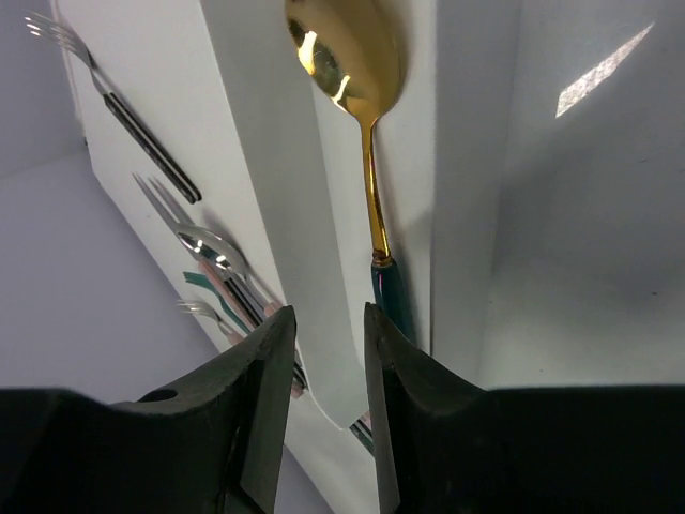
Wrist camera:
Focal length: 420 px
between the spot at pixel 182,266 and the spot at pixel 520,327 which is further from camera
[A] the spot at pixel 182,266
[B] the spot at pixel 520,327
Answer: A
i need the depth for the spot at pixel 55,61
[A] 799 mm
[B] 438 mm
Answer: B
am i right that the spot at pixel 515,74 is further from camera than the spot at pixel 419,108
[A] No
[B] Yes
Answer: A
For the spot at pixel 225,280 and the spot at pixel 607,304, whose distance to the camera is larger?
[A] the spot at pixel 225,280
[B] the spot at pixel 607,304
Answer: A
